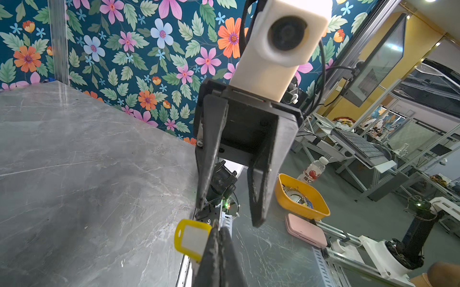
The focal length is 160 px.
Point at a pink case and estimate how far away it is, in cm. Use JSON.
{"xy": [301, 228], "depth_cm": 60.6}
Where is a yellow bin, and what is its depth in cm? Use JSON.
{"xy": [317, 213], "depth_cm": 66.9}
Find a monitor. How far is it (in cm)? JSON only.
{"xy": [385, 56], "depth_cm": 49.0}
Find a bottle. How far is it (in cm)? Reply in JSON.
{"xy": [317, 168], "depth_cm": 80.8}
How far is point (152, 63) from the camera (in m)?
0.666
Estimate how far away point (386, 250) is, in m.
0.648
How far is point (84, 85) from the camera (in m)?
0.736
